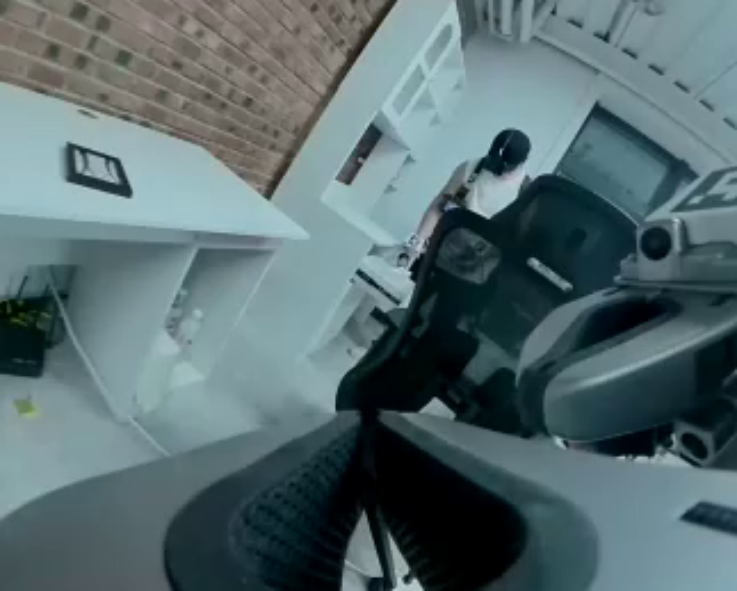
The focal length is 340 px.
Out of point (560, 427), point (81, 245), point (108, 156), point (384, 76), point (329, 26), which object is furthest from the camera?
point (384, 76)

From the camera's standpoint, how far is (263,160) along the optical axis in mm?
1504

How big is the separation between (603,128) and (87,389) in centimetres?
379.1

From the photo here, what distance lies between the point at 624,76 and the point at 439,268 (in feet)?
9.257

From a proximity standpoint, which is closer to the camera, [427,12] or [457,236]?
[457,236]

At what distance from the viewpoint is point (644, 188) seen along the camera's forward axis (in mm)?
2517

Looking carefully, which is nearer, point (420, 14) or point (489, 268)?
point (489, 268)

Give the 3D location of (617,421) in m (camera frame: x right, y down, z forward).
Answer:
(0.084, 0.045, 0.102)

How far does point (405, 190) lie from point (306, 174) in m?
1.127

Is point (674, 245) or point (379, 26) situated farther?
point (379, 26)

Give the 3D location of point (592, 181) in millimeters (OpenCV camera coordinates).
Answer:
(1967, -944, 2600)

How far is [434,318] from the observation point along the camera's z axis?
815 millimetres

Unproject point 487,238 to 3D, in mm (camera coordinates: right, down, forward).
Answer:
(252, -117, 702)

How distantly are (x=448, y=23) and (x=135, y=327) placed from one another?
1825mm

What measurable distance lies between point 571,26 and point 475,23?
81.4cm

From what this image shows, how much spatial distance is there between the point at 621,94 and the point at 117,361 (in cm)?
354.9

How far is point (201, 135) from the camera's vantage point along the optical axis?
1126 millimetres

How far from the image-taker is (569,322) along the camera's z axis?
14.9 cm

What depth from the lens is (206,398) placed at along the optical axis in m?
1.196

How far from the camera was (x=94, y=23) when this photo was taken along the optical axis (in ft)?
1.862

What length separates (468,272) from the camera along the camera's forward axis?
0.741m

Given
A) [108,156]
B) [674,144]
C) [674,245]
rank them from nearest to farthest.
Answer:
[674,245], [108,156], [674,144]

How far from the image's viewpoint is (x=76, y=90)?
0.654 metres
